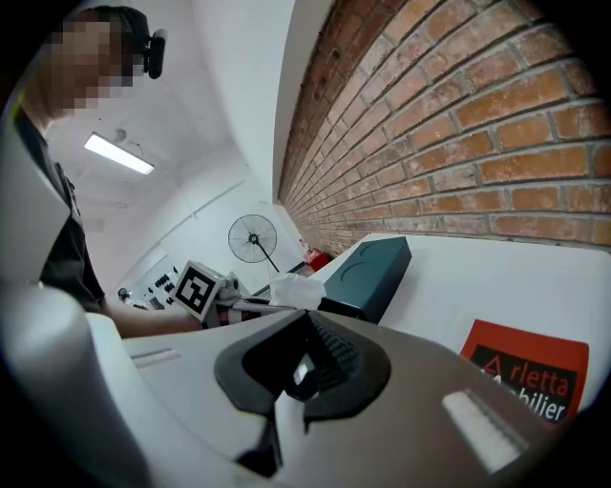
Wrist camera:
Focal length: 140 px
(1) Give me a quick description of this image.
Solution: A fisheye view from a gripper shows a white work surface with a dark teal box and a red and black printed item, beside a brick wall, with a person at the left and a fan in the background.
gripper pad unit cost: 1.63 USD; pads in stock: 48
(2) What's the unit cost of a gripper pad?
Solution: A gripper pad costs 1.63 USD per unit.
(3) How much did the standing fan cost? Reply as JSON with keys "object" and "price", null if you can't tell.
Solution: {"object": "standing fan", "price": null}
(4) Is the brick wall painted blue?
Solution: No, it's reddish-orange brick.
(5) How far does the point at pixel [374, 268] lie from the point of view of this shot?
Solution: 30.7 centimeters
